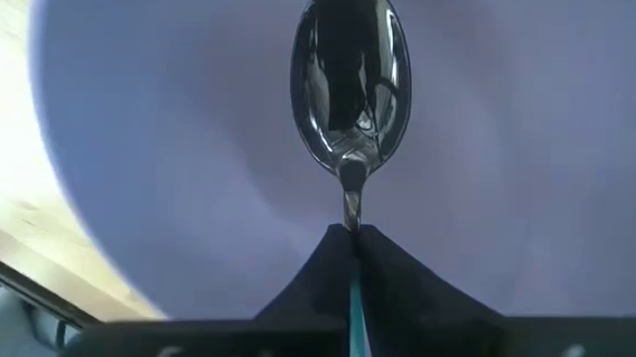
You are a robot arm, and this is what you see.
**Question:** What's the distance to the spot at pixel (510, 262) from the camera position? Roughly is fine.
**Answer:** Roughly 17 cm from the viewpoint.

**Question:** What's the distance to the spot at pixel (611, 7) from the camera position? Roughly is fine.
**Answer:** Roughly 12 cm from the viewpoint.

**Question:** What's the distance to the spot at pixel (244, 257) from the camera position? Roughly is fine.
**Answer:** Roughly 16 cm from the viewpoint.

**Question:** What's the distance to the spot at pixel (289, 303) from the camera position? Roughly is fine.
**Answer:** Roughly 6 cm from the viewpoint.

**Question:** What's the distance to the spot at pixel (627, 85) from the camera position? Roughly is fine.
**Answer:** Roughly 13 cm from the viewpoint.

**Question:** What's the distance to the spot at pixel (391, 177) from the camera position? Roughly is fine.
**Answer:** Roughly 17 cm from the viewpoint.

